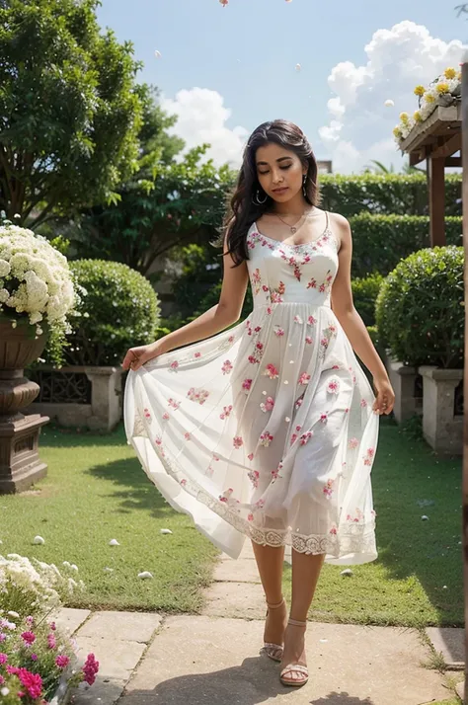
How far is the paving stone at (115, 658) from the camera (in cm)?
297.1
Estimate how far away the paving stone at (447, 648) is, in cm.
310.0
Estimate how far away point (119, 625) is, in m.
3.25
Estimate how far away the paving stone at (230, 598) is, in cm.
364.8
